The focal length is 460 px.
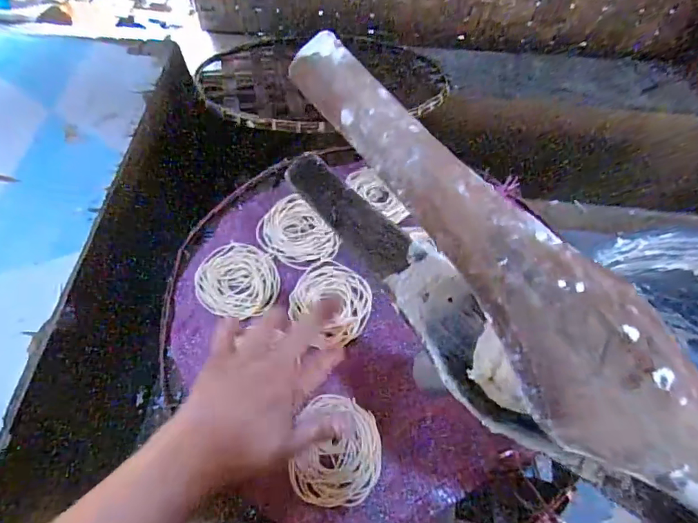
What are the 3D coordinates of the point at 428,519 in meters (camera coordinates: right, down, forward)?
(0.056, 0.187, 0.337)

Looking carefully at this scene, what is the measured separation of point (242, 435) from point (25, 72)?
50.2cm

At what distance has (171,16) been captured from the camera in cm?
79.2

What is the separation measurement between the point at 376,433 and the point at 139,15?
82.2cm

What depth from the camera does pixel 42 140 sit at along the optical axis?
467 mm

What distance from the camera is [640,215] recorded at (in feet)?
2.40

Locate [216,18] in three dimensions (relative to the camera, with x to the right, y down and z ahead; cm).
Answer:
(-22.2, -40.3, 74.1)

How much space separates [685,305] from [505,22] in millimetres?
444

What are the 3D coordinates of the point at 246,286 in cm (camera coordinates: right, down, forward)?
(-9.6, 2.4, 41.9)

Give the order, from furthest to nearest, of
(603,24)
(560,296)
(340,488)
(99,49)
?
(603,24), (99,49), (340,488), (560,296)

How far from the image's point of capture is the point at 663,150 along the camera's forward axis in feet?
2.29

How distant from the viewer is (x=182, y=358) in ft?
1.28

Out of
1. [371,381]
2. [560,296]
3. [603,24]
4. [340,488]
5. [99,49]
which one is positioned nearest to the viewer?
[560,296]

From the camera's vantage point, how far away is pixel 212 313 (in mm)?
408

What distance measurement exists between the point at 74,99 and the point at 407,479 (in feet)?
1.67

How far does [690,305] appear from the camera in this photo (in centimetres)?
56.5

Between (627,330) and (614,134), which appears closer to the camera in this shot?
(627,330)

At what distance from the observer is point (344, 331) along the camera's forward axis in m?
0.41

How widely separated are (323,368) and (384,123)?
23.0cm

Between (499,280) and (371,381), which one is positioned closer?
(499,280)

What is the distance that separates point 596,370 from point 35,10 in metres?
1.02

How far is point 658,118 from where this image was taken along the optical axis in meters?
0.68
